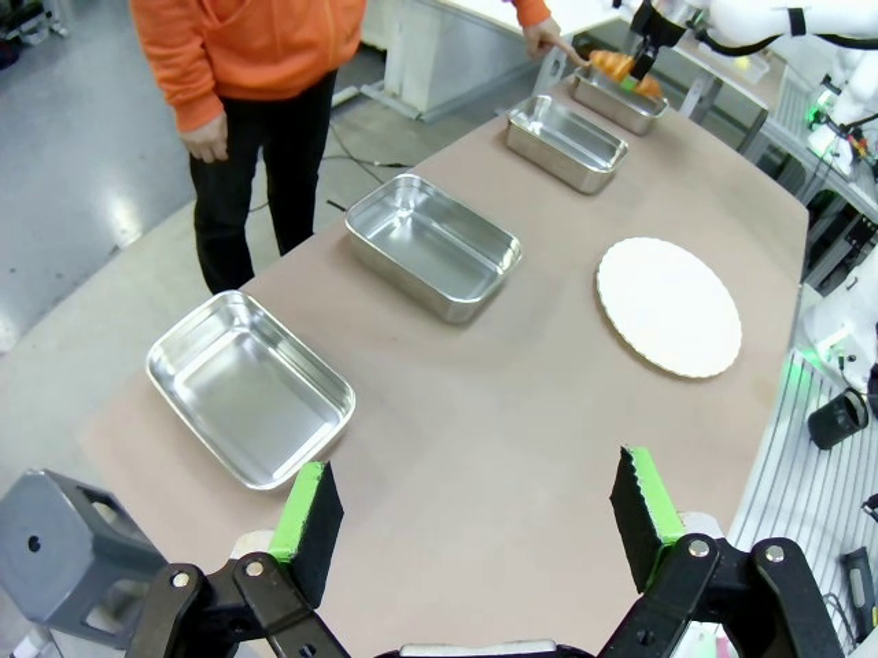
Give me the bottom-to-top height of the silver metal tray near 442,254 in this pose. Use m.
0.052 meters
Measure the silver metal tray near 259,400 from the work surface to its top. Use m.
0.045 meters
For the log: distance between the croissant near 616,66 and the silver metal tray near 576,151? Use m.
0.211 meters
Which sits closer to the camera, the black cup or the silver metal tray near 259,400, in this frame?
the silver metal tray
